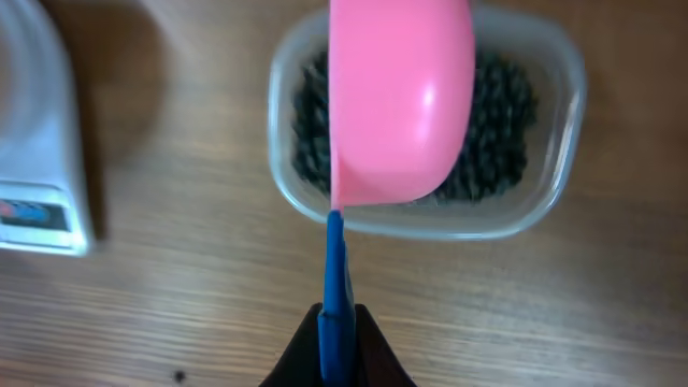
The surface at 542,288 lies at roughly two hundred seventy-three millimetres from the camera.
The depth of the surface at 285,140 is one hundred ninety-seven millimetres.
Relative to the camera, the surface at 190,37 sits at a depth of two hundred fifty-three millimetres.
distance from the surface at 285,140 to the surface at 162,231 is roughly one hundred sixty-five millimetres
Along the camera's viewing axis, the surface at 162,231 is two hundred ninety-three millimetres out.
